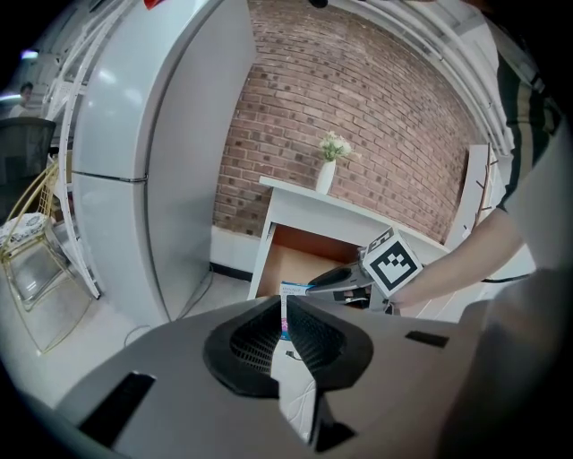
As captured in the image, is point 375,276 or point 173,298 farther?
point 173,298

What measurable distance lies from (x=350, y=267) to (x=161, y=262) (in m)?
0.598

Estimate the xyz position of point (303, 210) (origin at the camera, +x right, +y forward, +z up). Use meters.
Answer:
(0.041, 0.295, 0.045)

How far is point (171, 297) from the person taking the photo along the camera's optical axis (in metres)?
0.470

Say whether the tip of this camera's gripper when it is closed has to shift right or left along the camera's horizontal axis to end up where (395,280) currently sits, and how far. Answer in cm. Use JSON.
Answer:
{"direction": "right", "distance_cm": 14.8}

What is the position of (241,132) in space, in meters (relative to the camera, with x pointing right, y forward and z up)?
(-0.257, 0.687, 0.588)

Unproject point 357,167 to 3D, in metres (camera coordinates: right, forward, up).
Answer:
(0.475, 0.769, 0.410)

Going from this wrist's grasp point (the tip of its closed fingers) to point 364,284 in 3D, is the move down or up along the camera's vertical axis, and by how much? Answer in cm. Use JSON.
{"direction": "down", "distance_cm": 3.0}

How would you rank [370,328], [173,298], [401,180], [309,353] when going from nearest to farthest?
[370,328]
[309,353]
[173,298]
[401,180]

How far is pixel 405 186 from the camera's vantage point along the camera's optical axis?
808 mm

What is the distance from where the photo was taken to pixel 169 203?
0.381 m

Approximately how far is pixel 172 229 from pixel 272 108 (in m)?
0.835

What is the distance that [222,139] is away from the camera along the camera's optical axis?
1.985 ft

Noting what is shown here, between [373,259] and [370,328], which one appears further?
[373,259]

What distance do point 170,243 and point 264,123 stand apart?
0.794m

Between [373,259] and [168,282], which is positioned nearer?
[373,259]

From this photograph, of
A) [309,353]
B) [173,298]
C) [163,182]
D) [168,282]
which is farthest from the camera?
[173,298]

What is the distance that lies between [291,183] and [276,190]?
0.570 metres

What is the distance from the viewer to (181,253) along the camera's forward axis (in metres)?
0.523

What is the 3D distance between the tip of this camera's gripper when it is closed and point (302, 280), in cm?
30.3

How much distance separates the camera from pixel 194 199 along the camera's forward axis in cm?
54.2

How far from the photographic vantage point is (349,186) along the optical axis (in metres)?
0.812

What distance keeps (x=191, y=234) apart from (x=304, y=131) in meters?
0.844

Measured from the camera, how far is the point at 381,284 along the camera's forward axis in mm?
162

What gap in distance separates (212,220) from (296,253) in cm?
69.4

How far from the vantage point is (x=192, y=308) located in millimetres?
652

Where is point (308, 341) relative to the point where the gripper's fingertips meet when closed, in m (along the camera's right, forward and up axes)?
(0.009, -0.032, -0.023)
